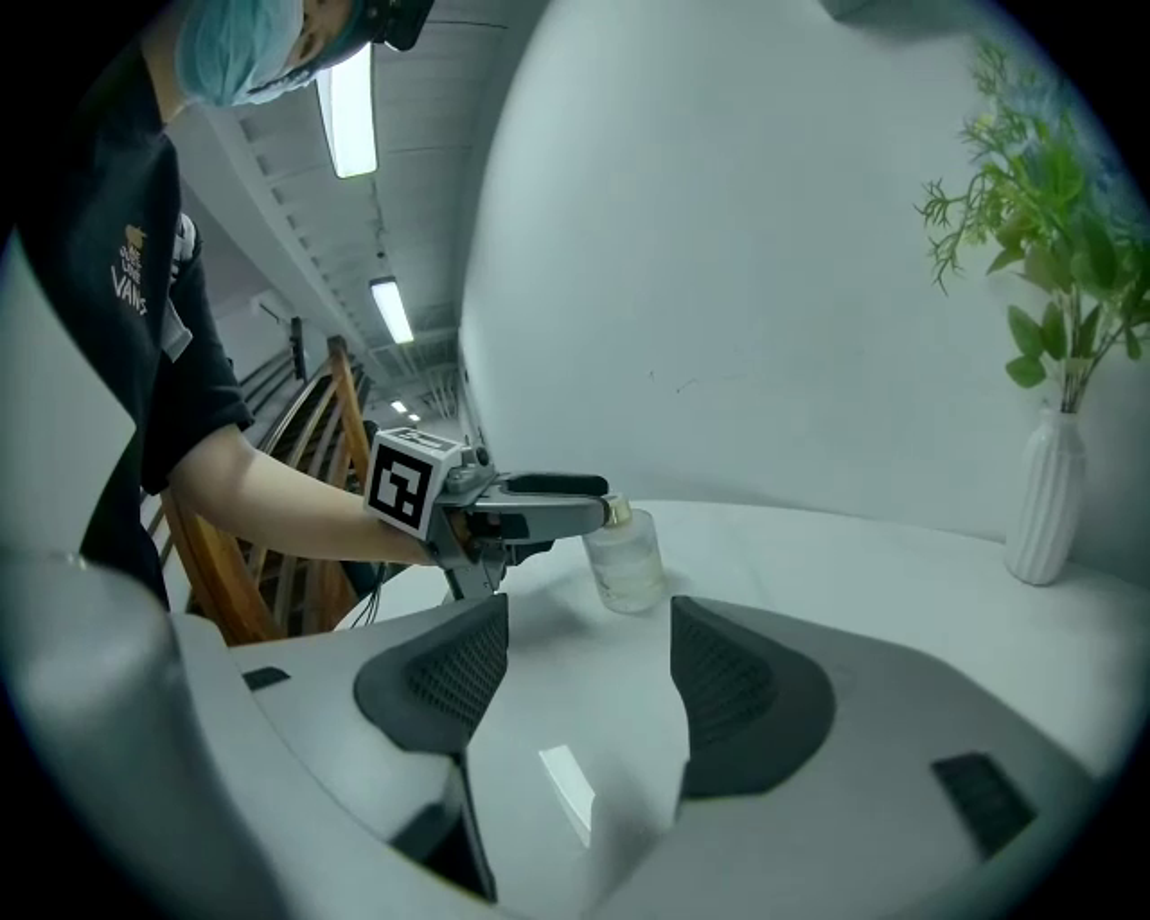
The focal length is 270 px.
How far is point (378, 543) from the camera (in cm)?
21.4
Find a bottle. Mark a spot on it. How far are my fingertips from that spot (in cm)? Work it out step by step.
Where the fingertips would meet: at (561, 587), depth ≈ 10.7 cm
Bottle: at (629, 559), depth ≈ 22.9 cm
Ahead = object depth - fingertip depth = 22.9 - 10.7 = 12.2 cm
Right of the fingertips ≈ 5.2 cm
Down from the fingertips ≈ 3.5 cm
Total distance = √(ahead² + right² + down²) = √(12.2² + 5.2² + 3.5²) = 13.7 cm
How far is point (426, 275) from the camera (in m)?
2.20
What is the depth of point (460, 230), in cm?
162.9
